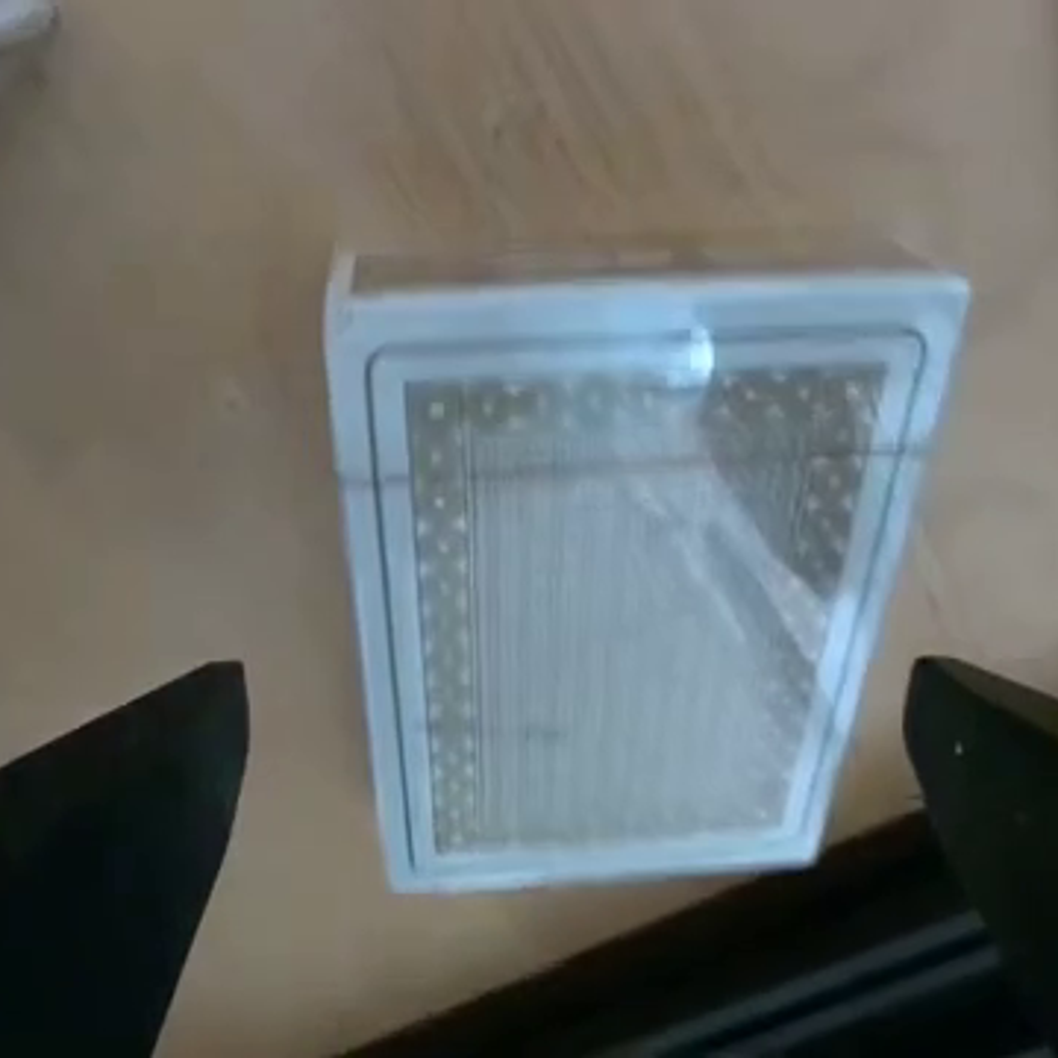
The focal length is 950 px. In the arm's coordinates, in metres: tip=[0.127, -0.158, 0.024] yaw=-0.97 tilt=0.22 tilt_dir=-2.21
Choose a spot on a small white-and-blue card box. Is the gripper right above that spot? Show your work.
Small white-and-blue card box: pixel (642, 559)
Going straight down, the gripper lands at: (556, 614)
Offset right in the picture ≈ 0.010 m
Offset up in the picture ≈ 0.008 m
Picture right, in the arm's axes = (cos(yaw), sin(yaw)) = (cos(-0.97), sin(-0.97)) = (0.565, -0.825)
Picture up, in the arm's axes = (-sin(yaw), cos(yaw)) = (0.825, 0.565)
Move = offset right · picture right + offset up · picture up = 0.010 · (0.565, -0.825) + 0.008 · (0.825, 0.565) = (0.012, -0.004) m
New position = tip + move = (0.127, -0.158) + (0.012, -0.004) = (0.139, -0.162) m
Distance to move = √(0.012² + (-0.004)²) = 0.013 m
Lined up (within 0.02 m)? 0.013 < 0.02, so yes
